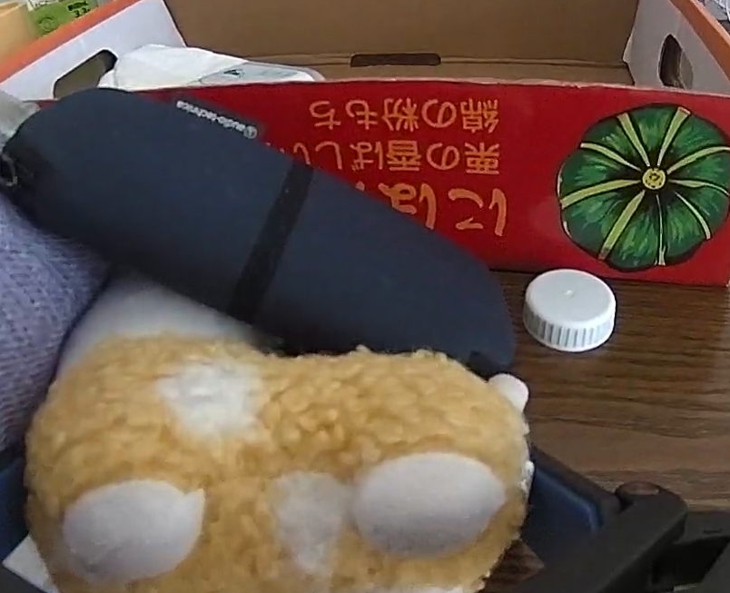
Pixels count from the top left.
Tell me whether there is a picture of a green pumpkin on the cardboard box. Yes, a green pumpkin is printed on the box.
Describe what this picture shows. A fluffy tan and white plush item and a dark navy pouch sit in front of a red cardboard box with Japanese writing, with a white cap on the wooden surface nearby.
Depth estimate for the dark pouch at (258, 222), please. In millimetres, please. No need to be exact. Digits only. 155
Say which is nearer to the lens: the red box at (548, 176) or the plush toy at (276, 476). plush toy
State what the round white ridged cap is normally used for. Closing a bottle or jar.
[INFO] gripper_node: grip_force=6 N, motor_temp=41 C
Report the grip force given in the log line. 6 N
